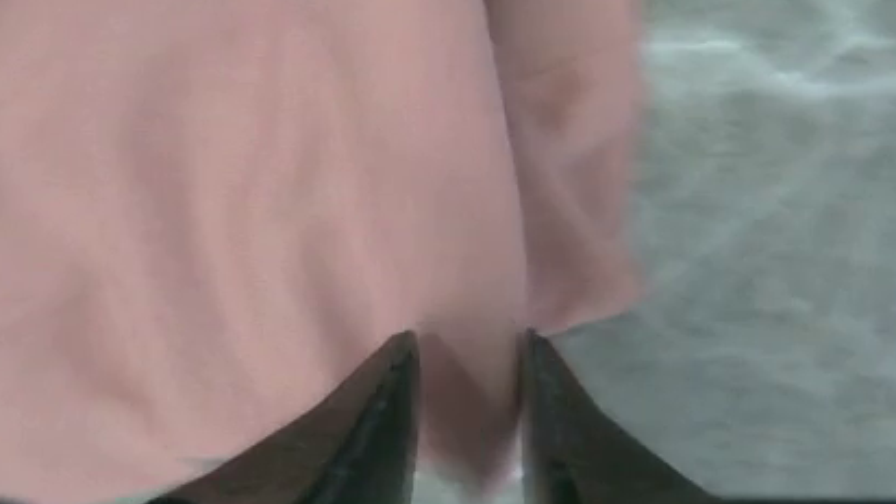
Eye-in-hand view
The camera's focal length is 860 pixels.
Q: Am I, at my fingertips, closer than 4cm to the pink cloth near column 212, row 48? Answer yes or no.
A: no
